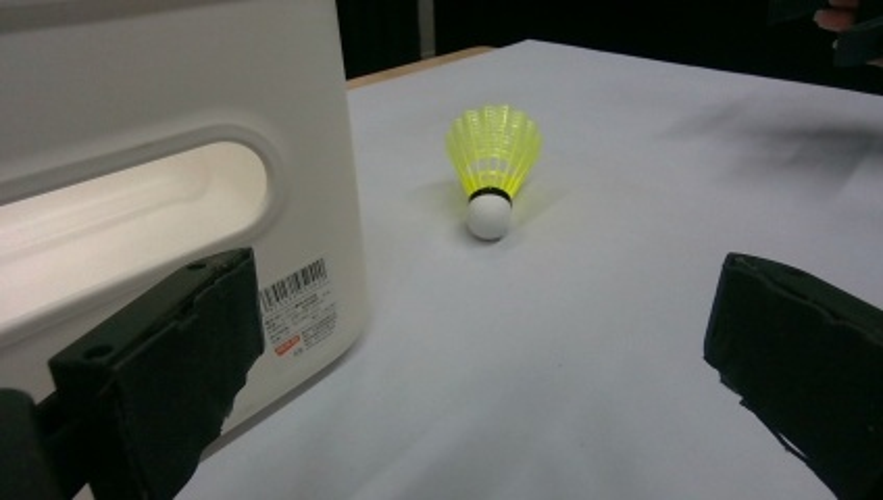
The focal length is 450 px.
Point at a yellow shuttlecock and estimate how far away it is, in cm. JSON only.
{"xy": [494, 140], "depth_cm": 27.9}
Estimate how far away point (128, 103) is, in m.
0.101
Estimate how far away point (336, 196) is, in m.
0.154
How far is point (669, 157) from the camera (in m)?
0.361
